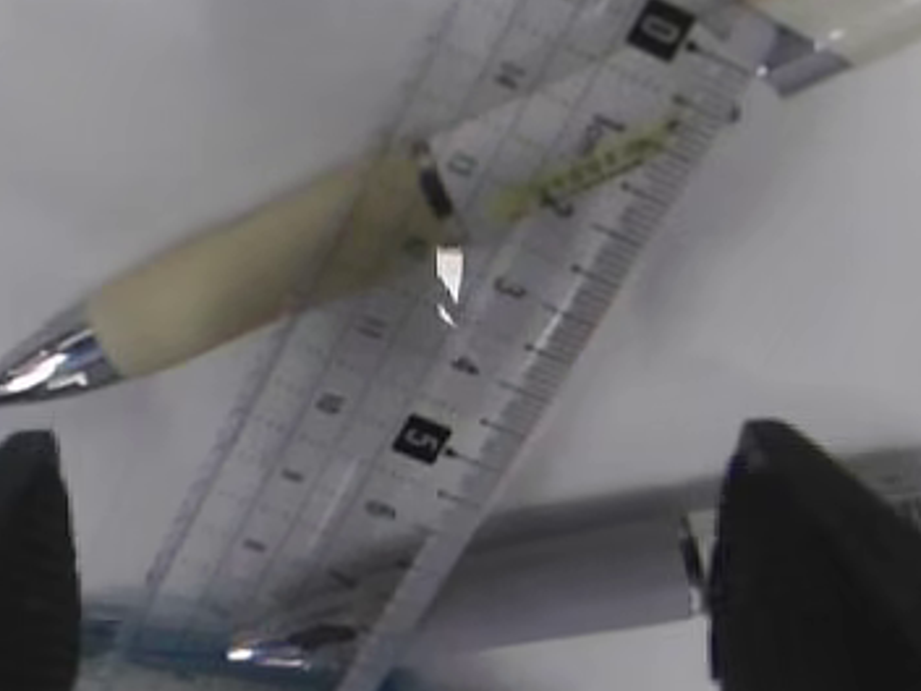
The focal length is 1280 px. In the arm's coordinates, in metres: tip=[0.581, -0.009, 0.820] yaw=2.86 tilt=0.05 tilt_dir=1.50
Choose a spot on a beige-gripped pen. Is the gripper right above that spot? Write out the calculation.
Beige-gripped pen: pixel (242, 273)
Going straight down, the gripper lands at: (384, 382)
Offset right in the image ≈ -0.014 m
Offset up in the image ≈ 0.010 m
Image right, in the arm's axes = (cos(yaw), sin(yaw)) = (cos(2.86), sin(2.86)) = (-0.961, 0.278)
Image up, in the arm's axes = (-sin(yaw), cos(yaw)) = (-0.278, -0.961)
Move = offset right · image right + offset up · image up = -0.014 · (-0.961, 0.278) + 0.010 · (-0.278, -0.961) = (0.011, -0.014) m
Goal = tip + move = (0.581, -0.009) + (0.011, -0.014) = (0.592, -0.023) m
Distance to move = √(0.011² + (-0.014)²) = 0.018 m
Lined up (within 0.02 m)? 0.018 < 0.02, so yes
